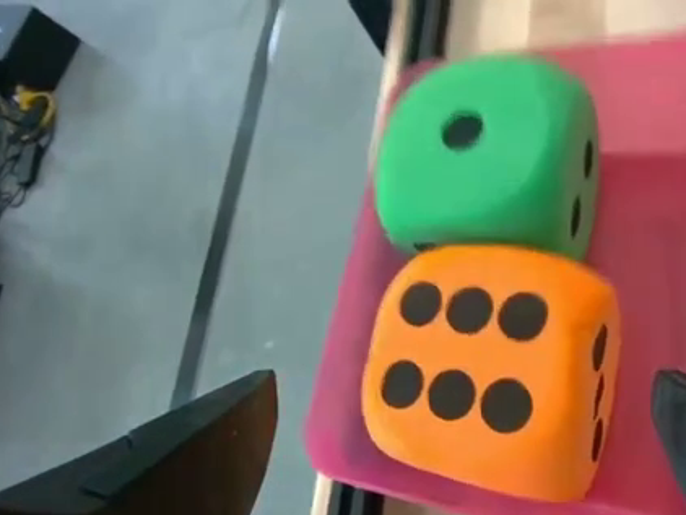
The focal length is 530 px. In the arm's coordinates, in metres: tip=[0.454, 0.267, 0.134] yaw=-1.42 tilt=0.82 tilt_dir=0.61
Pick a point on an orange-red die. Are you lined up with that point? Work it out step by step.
Orange-red die: at (490, 366)
Spot straight below the gripper: (540, 423)
Error right in the image ≈ -0.014 m
Error up in the image ≈ 0.019 m
Image right, in the arm's axes = (cos(yaw), sin(yaw)) = (cos(-1.42), sin(-1.42)) = (0.150, -0.989)
Image up, in the arm's axes = (-sin(yaw), cos(yaw)) = (0.989, 0.150)
Move = error right × image right + error up × image up = -0.014 × (0.150, -0.989) + 0.019 × (0.989, 0.150) = (0.017, 0.017) m
Target = tip + move = (0.454, 0.267) + (0.017, 0.017) = (0.471, 0.284) m
Length of the move = √(0.017² + 0.017²) = 0.024 m
Lined up (within 0.02 m)? 0.024 ≥ 0.02, so no
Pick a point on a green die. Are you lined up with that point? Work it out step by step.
Green die: at (490, 155)
Spot straight below the gripper: (540, 423)
Error right in the image ≈ -0.009 m
Error up in the image ≈ 0.098 m
Image right, in the arm's axes = (cos(yaw), sin(yaw)) = (cos(-1.42), sin(-1.42)) = (0.150, -0.989)
Image up, in the arm's axes = (-sin(yaw), cos(yaw)) = (0.989, 0.150)
Move = error right × image right + error up × image up = -0.009 × (0.150, -0.989) + 0.098 × (0.989, 0.150) = (0.096, 0.024) m
Target = tip + move = (0.454, 0.267) + (0.096, 0.024) = (0.550, 0.291) m
Length of the move = √(0.096² + 0.024²) = 0.099 m
Lined up (within 0.02 m)? 0.099 ≥ 0.02, so no
